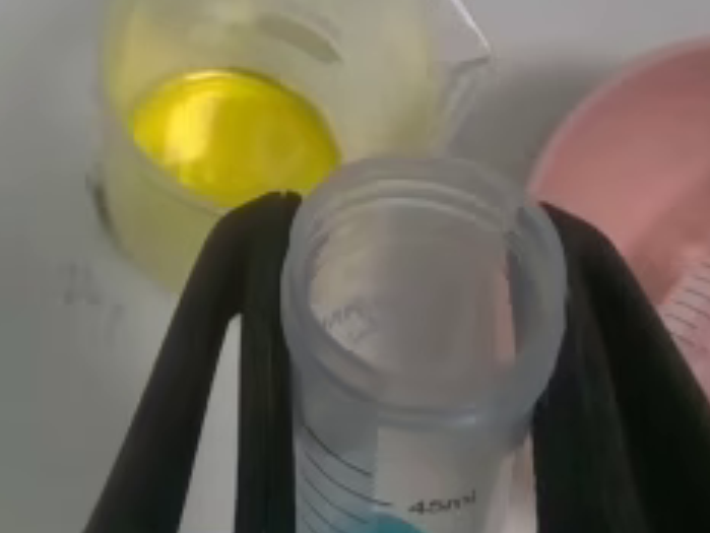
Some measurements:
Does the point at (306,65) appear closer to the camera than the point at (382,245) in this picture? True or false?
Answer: False
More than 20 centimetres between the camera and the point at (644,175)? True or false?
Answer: True
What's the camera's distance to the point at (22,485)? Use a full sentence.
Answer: Relative to the camera, the point at (22,485) sits at a depth of 27.1 centimetres.
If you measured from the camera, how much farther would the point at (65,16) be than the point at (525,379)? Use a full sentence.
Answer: The additional distance from the camera to the point at (65,16), beyond the point at (525,379), is 20.3 centimetres.
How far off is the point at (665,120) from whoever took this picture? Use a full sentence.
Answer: The estimated depth of the point at (665,120) from the camera is 28.8 centimetres.
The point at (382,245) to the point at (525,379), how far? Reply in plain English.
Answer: Straight-line distance, the point at (382,245) to the point at (525,379): 2.6 centimetres.
